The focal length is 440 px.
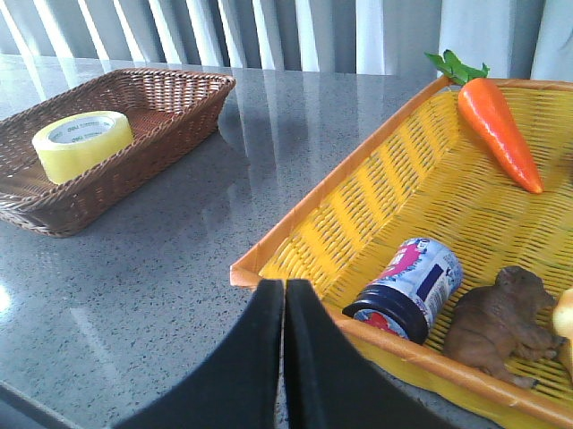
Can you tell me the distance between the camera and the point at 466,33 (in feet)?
2.165

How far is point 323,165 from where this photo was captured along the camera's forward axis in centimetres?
53.2

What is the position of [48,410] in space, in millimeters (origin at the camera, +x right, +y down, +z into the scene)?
(-161, 142, 304)

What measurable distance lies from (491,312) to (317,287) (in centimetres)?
11.9

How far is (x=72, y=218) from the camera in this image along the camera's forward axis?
0.458 meters

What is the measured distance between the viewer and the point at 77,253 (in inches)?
17.48

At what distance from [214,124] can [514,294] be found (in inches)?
18.12

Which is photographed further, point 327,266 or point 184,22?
point 184,22

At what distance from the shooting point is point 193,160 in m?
0.576

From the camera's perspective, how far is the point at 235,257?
41.0 centimetres

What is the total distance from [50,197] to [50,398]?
186 millimetres

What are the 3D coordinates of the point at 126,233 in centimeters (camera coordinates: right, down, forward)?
(-16.4, 3.1, 46.2)

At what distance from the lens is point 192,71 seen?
672mm

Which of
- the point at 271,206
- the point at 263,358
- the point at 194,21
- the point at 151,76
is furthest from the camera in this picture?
the point at 194,21

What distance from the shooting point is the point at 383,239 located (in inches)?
15.27

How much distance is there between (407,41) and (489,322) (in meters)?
0.569

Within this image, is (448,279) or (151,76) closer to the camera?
(448,279)
